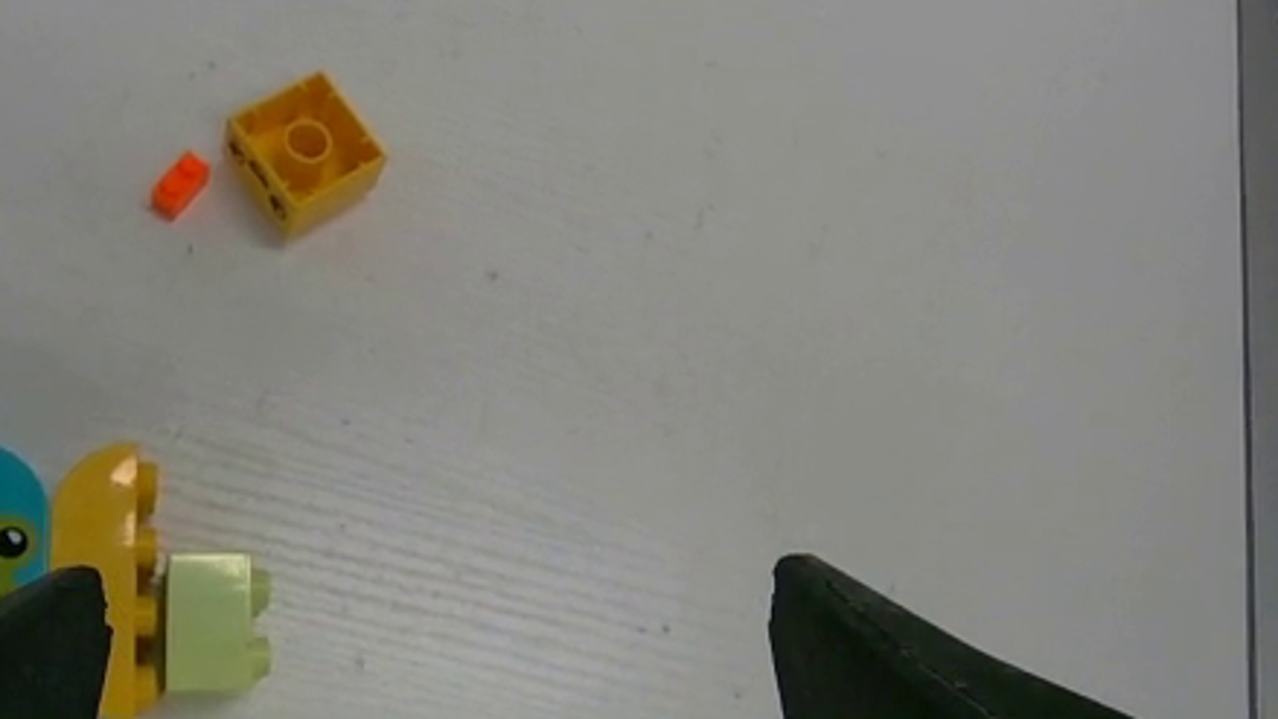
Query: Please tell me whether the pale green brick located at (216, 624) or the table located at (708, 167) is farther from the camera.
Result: Comparing the table located at (708, 167) and the pale green brick located at (216, 624), the more distant object is the table.
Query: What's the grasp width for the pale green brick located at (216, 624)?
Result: In reality, the pale green brick located at (216, 624) is 2.1 cm wide.
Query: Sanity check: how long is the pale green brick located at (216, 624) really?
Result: A ruler laid along the pale green brick located at (216, 624) would read about 3.2 cm.
